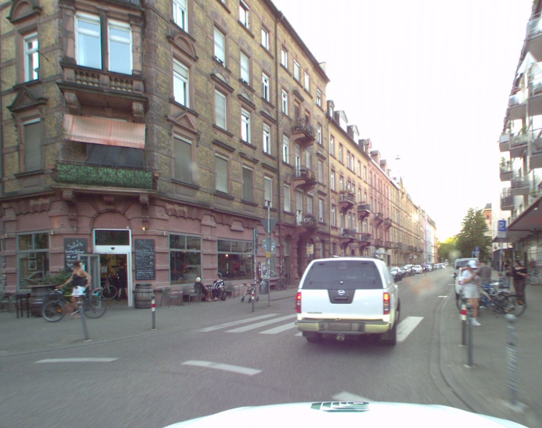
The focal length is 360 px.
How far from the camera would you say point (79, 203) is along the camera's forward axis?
15.2 m

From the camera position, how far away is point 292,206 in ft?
86.7

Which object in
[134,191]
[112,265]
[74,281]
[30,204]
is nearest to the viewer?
[74,281]

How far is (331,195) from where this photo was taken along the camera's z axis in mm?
34060

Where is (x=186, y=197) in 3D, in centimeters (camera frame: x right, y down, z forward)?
(-360, -64, 1724)

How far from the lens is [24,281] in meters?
16.3

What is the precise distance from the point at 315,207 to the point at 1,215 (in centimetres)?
1961

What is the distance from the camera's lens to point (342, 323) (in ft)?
19.6

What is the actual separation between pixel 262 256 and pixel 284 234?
3.04 m

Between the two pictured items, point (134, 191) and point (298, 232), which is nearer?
point (134, 191)

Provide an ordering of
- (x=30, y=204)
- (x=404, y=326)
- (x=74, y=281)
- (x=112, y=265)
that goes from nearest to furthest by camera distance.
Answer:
(x=404, y=326), (x=74, y=281), (x=30, y=204), (x=112, y=265)

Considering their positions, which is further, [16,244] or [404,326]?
[16,244]

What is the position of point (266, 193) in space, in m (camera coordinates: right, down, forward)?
(-0.07, -1.22, 24.01)

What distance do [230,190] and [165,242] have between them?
5.47m

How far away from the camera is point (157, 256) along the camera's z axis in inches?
612

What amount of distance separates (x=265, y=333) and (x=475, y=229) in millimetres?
66930

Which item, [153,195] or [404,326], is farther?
[153,195]

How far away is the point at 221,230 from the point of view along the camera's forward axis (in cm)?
1947

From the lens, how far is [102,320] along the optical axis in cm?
1169

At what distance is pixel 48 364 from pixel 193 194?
11.7m

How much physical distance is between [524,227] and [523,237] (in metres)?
8.45

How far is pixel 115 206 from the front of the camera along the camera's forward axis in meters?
15.5

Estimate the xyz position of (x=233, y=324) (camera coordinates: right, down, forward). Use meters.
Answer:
(-0.97, 3.04, 9.90)
